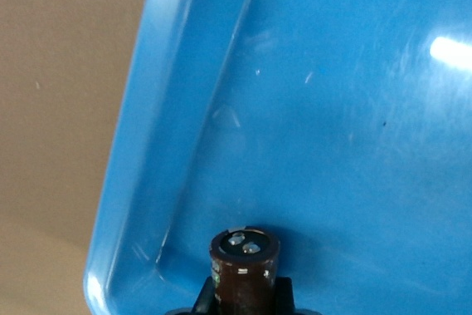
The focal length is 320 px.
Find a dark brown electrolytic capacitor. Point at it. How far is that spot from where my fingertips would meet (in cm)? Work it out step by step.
Where the fingertips would meet: pixel (247, 307), depth ≈ 16.4 cm
Dark brown electrolytic capacitor: pixel (245, 266), depth ≈ 12.7 cm
Forward = object depth - fingertip depth = 12.7 - 16.4 = -3.7 cm
Right of the fingertips ≈ 0.1 cm
Down from the fingertips ≈ -3.0 cm
Distance = √(forward² + right² + down²) = √((-3.7)² + 0.1² + (-3.0)²) = 4.8 cm
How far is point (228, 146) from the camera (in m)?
0.142
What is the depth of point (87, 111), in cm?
15.1
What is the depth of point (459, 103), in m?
0.121
